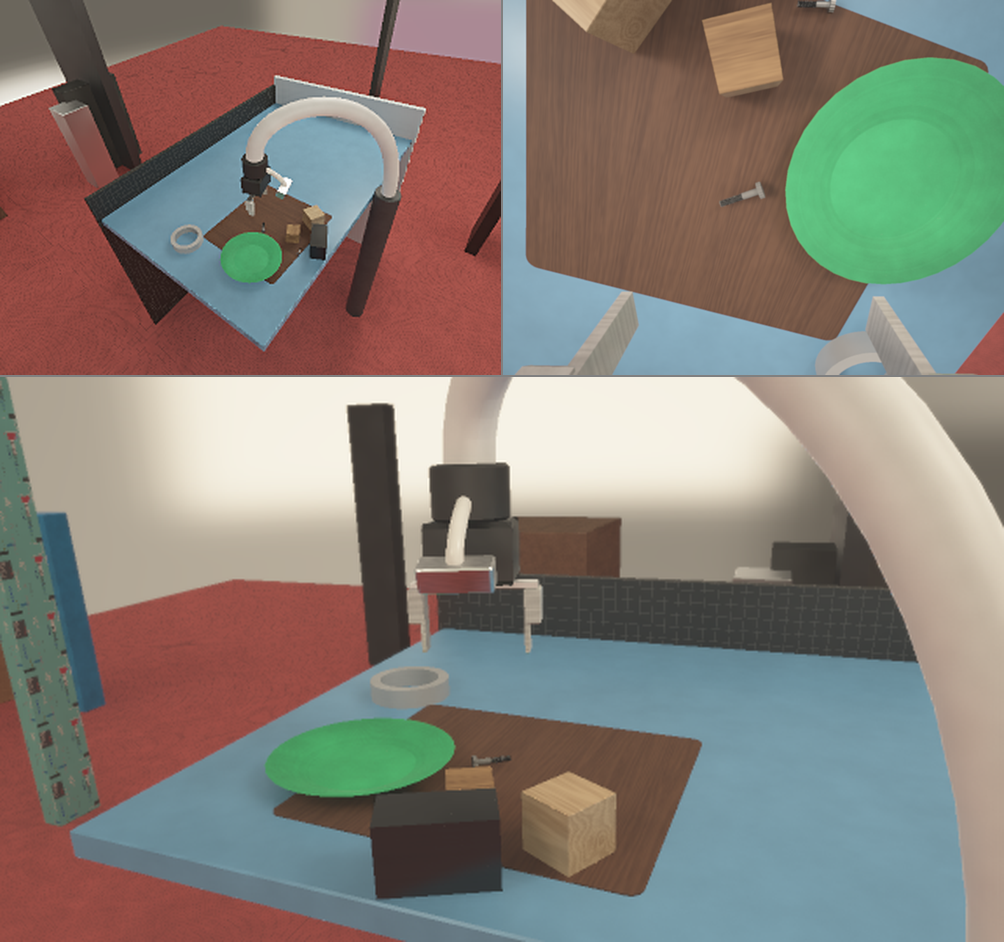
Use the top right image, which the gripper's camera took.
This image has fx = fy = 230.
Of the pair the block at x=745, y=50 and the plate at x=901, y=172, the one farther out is the plate.
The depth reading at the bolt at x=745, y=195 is 19.7 centimetres.
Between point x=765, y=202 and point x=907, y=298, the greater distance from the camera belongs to point x=907, y=298.
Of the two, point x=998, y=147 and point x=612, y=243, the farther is point x=612, y=243.
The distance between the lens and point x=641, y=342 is 26.9 centimetres.
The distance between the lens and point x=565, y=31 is 16.9 centimetres.
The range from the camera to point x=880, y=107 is 17.4 centimetres.
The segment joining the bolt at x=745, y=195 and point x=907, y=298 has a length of 20.6 centimetres.
